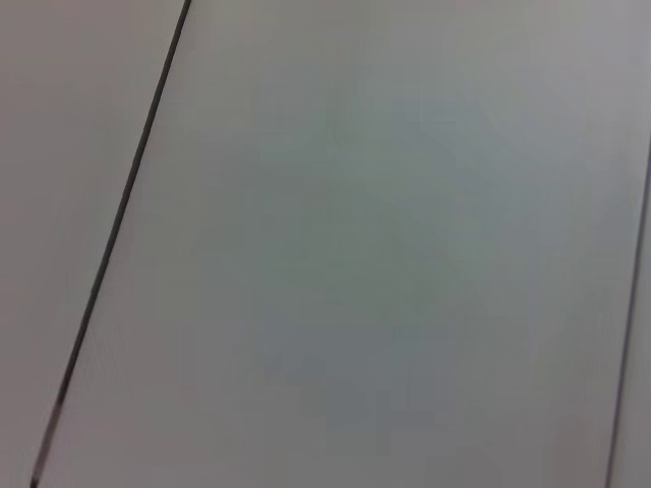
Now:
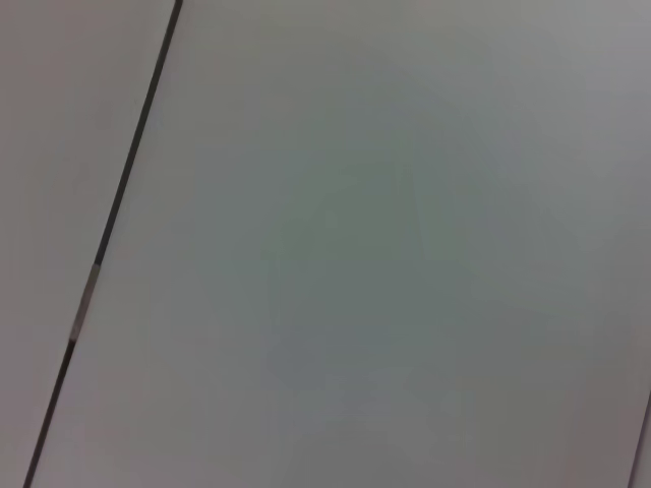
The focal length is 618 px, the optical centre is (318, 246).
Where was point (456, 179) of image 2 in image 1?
[410, 295]
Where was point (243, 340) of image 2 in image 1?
[208, 469]
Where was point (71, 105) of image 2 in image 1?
[37, 245]
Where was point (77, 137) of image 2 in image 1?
[42, 276]
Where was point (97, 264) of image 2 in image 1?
[59, 402]
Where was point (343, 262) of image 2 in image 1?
[306, 382]
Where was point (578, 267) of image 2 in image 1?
[528, 373]
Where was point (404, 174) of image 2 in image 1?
[361, 293]
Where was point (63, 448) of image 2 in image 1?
out of view
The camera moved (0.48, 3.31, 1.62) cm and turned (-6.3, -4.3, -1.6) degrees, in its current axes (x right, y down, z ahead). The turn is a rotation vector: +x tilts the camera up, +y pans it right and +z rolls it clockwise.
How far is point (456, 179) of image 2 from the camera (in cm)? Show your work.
Same point in image 1: (410, 295)
Lens distortion: small
With the camera's turn undone = (410, 295) rotated by (6.3, 4.3, 1.6) degrees = (457, 230)
Disparity in y = 230 - 179 = 51 px
Pixels from centre = 230 - 246 = -16 px
Depth = (focal length × move down - pixels from centre × move ahead) / disparity = (618 × 3.31 - (-16) × 1.62) / 51 = (2045.58 - (-25.92)) / 51 = 2071.5 / 51 = 40.6 cm
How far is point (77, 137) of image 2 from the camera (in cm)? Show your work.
Same point in image 1: (42, 276)
Lens distortion: small
With the camera's turn undone = (42, 276) rotated by (6.3, 4.3, 1.6) degrees = (96, 201)
Disparity in y = 201 - 137 = 64 px
Pixels from centre = 201 - 246 = -45 px
Depth = (focal length × move down - pixels from centre × move ahead) / disparity = (618 × 3.31 - (-45) × 1.62) / 64 = (2045.58 - (-72.9)) / 64 = 2118.48 / 64 = 33.1 cm
